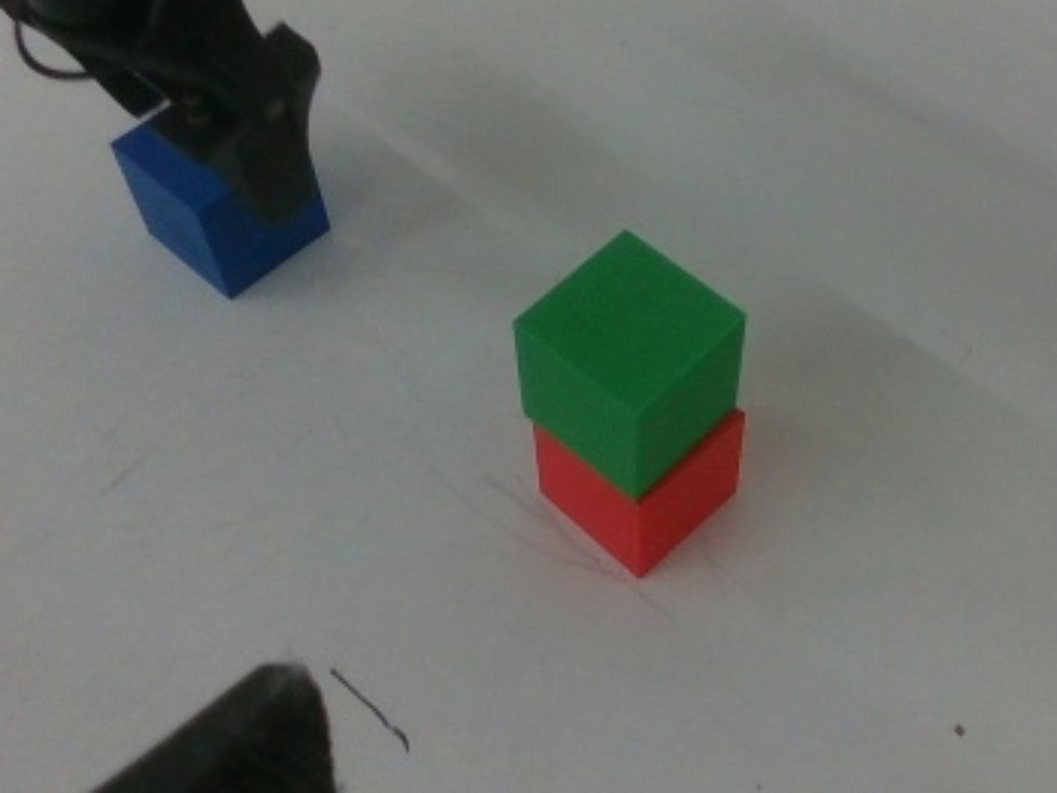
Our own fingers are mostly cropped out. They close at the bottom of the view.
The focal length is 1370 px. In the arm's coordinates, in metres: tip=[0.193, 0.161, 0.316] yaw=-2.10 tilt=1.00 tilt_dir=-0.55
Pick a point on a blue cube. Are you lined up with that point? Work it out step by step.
Blue cube: pixel (225, 207)
Spot straight below the gripper: below the image
Error right in the image ≈ -0.163 m
Error up in the image ≈ 0.309 m
Image right, in the arm's axes = (cos(yaw), sin(yaw)) = (cos(-2.10), sin(-2.10)) = (-0.505, -0.863)
Image up, in the arm's axes = (-sin(yaw), cos(yaw)) = (0.863, -0.505)
Move = error right × image right + error up × image up = -0.163 × (-0.505, -0.863) + 0.309 × (0.863, -0.505) = (0.349, -0.015) m
Goal = tip + move = (0.193, 0.161) + (0.349, -0.015) = (0.542, 0.146) m
Distance to move = √(0.349² + (-0.015)²) = 0.349 m
Lined up (within 0.02 m)? 0.349 ≥ 0.02, so no
